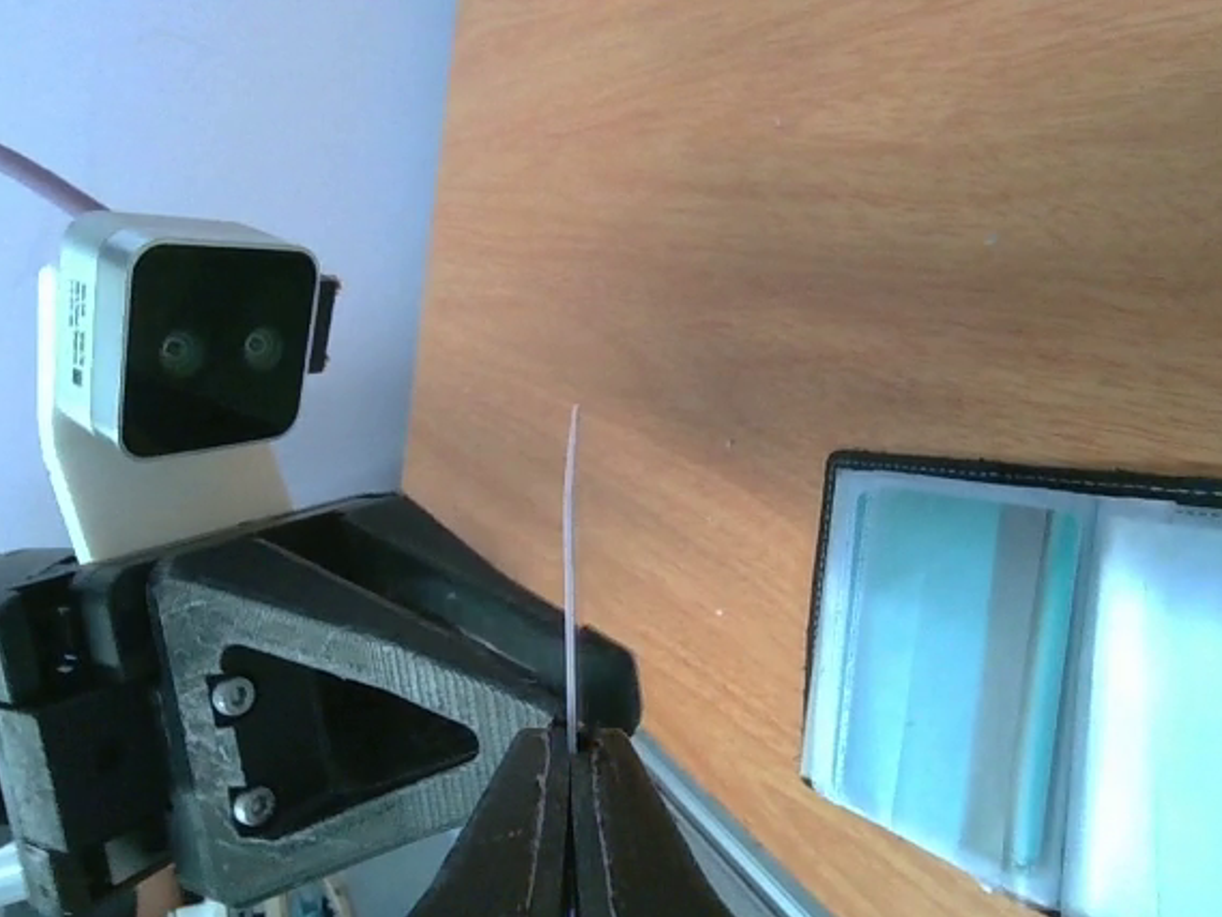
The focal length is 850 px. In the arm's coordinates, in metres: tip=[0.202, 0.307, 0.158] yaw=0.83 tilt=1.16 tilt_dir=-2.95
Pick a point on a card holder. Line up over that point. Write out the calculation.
Card holder: pixel (1036, 634)
Where the gripper would land: (1212, 694)
Offset right in the image ≈ -0.034 m
Offset up in the image ≈ 0.009 m
Image right, in the arm's axes = (cos(yaw), sin(yaw)) = (cos(0.83), sin(0.83)) = (0.675, 0.738)
Image up, in the arm's axes = (-sin(yaw), cos(yaw)) = (-0.738, 0.675)
Move = offset right × image right + offset up × image up = -0.034 × (0.675, 0.738) + 0.009 × (-0.738, 0.675) = (-0.030, -0.019) m
Goal = tip + move = (0.202, 0.307) + (-0.030, -0.019) = (0.172, 0.288) m
Distance to move = √((-0.030)² + (-0.019)²) = 0.036 m
Lined up already (within 0.02 m)? 0.036 ≥ 0.02, so no
